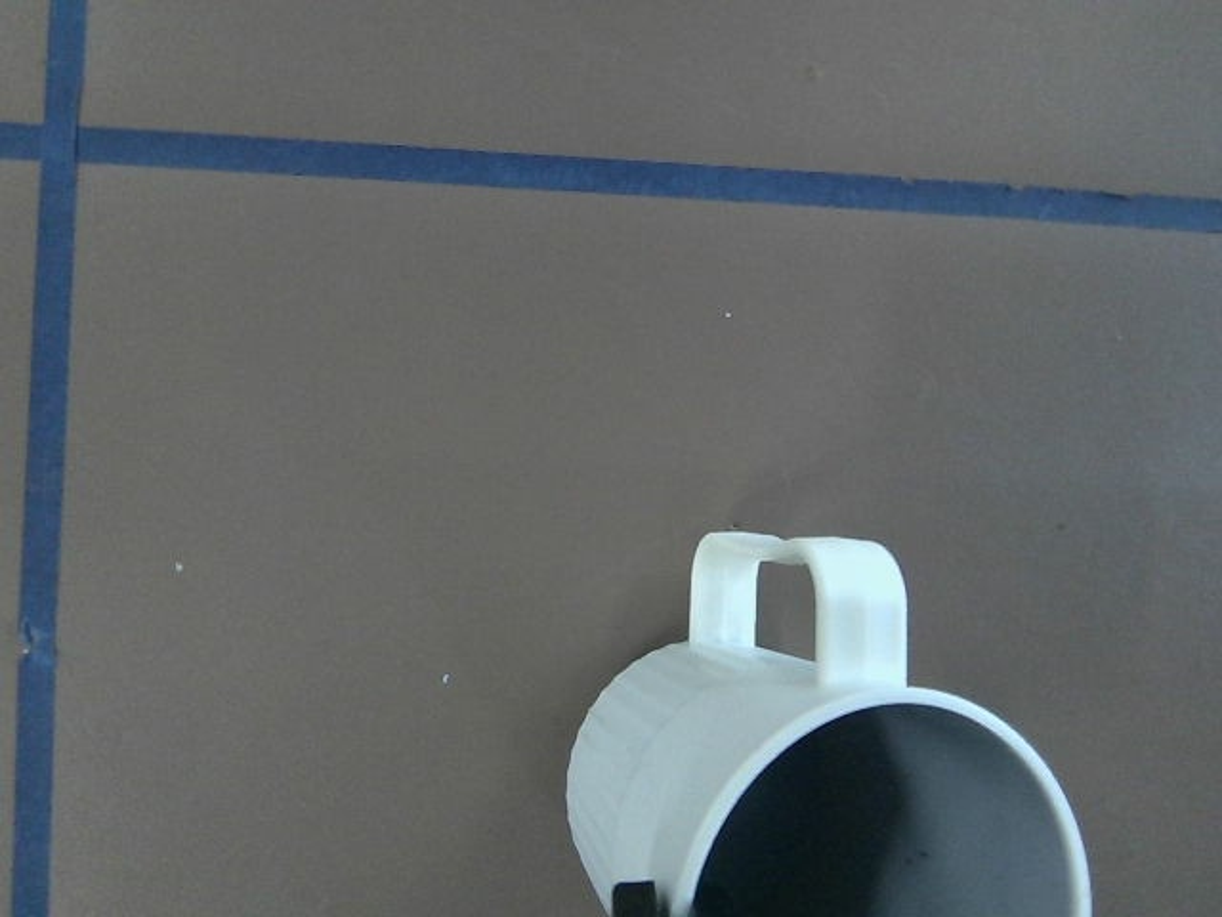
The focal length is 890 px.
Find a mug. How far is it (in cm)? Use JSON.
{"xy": [690, 791], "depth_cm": 16.5}
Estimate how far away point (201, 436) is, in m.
0.24
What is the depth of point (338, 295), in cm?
24.2
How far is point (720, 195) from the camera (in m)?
0.25
